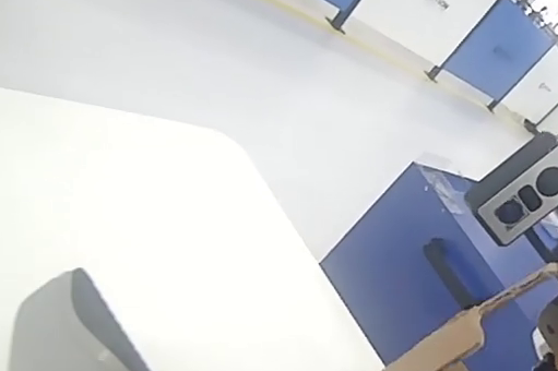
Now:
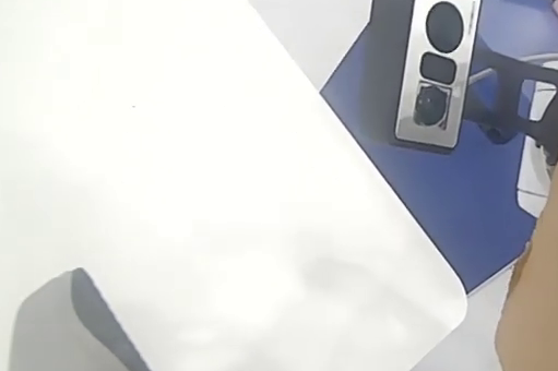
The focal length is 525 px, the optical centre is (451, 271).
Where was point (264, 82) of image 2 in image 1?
[275, 258]
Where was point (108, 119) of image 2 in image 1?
[142, 283]
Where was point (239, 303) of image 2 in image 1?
out of view
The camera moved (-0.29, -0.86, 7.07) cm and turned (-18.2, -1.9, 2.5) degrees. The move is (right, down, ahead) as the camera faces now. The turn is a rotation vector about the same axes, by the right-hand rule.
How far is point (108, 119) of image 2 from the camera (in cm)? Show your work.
Match in image 1: (142, 283)
Lens distortion: too large to triangulate
Depth ≈ 43.2 cm
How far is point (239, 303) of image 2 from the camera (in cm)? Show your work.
Match in image 1: out of view, so can't triangulate
Depth ≈ 42.9 cm
